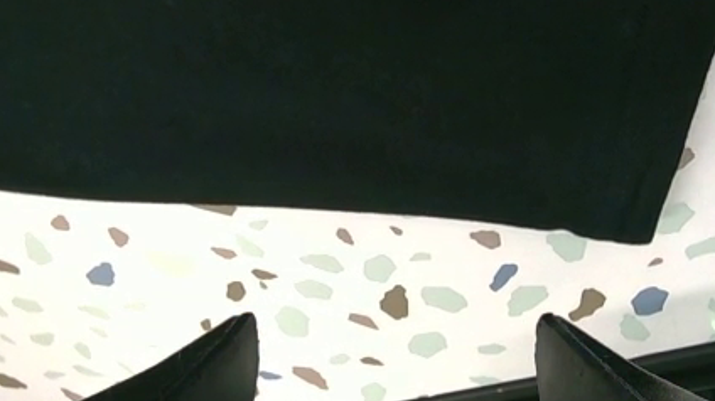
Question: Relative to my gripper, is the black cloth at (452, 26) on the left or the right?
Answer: Right

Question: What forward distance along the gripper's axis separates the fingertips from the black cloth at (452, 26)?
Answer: 7.7 cm

